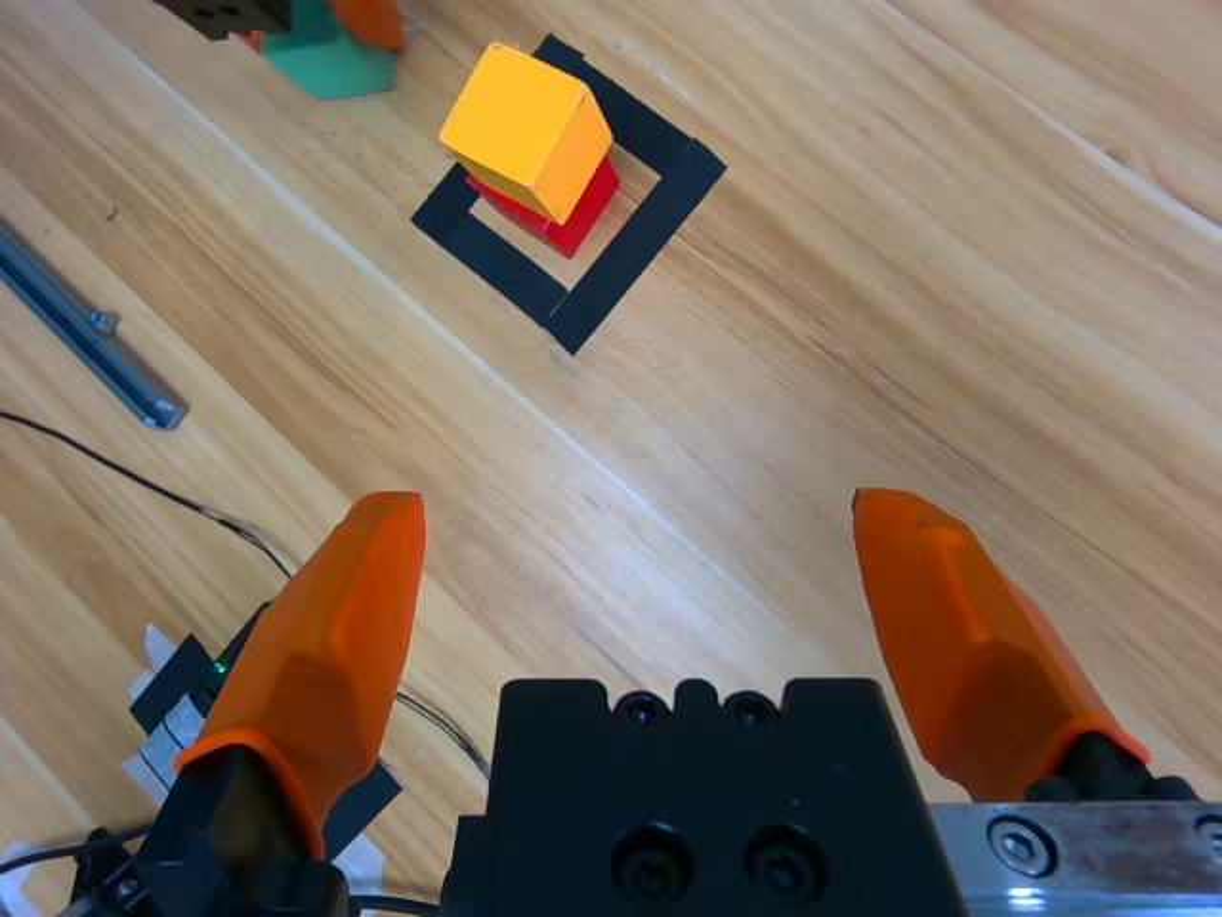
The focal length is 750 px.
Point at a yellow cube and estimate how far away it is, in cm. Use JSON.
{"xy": [529, 128], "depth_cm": 24.7}
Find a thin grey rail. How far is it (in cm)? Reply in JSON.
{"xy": [88, 321], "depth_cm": 36.9}
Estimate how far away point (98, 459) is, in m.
0.381
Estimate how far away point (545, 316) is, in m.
0.331
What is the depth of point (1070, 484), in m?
0.286
